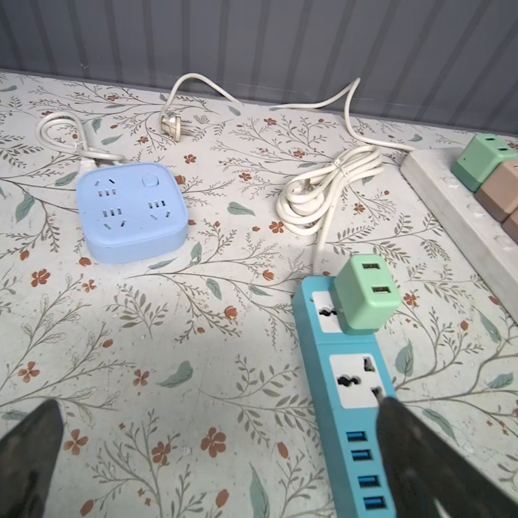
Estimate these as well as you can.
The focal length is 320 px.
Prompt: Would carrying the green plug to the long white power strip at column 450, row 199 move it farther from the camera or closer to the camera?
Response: Farther.

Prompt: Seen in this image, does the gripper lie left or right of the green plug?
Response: Left.

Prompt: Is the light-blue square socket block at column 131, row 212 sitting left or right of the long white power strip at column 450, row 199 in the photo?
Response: Left.

